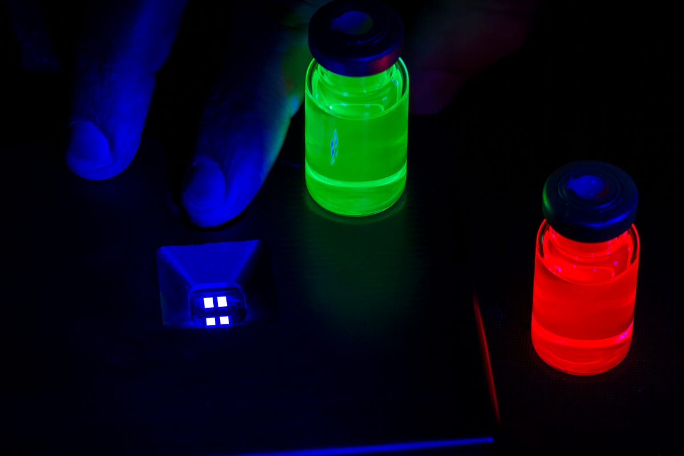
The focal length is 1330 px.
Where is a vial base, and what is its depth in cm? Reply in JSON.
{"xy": [580, 350], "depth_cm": 31.0}
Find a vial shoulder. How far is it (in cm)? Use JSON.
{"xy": [587, 256], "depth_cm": 29.5}
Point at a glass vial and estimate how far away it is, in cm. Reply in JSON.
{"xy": [585, 268], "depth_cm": 29.7}
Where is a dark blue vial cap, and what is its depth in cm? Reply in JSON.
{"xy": [589, 201], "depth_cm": 28.2}
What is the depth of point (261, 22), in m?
0.364
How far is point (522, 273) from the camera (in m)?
0.332
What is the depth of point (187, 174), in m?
0.328
